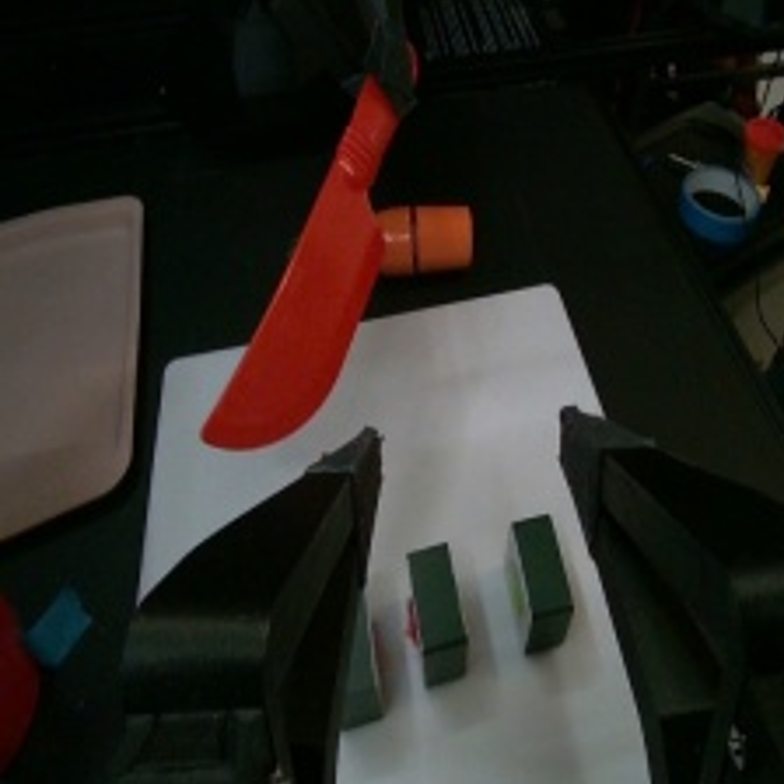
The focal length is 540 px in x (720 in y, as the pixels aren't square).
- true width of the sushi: 0.8 in
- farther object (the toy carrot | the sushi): the toy carrot
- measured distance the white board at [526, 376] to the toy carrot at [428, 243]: 3.6 in
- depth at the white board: 12.8 in
